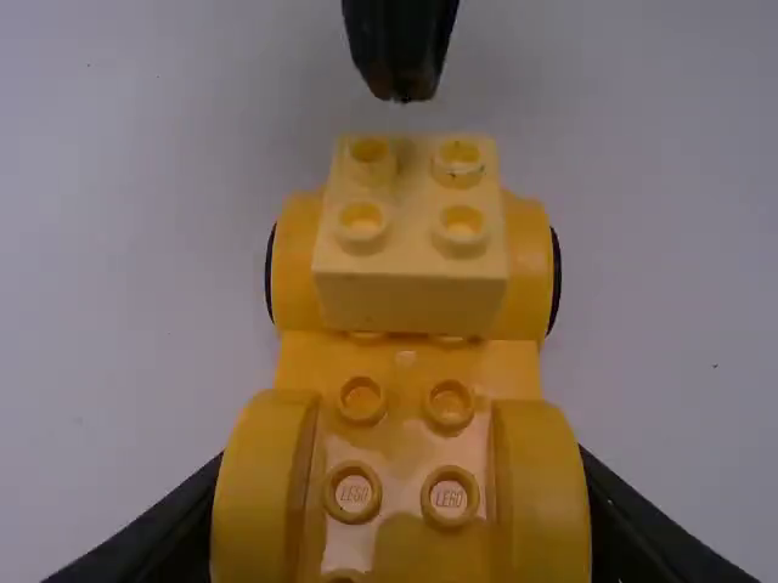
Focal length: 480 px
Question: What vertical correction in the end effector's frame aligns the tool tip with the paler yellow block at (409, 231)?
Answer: 1.8 in up.

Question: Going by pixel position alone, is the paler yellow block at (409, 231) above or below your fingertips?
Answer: Above.

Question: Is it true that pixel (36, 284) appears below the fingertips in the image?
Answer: No.

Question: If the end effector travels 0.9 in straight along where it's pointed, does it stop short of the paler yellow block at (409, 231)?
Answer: No.

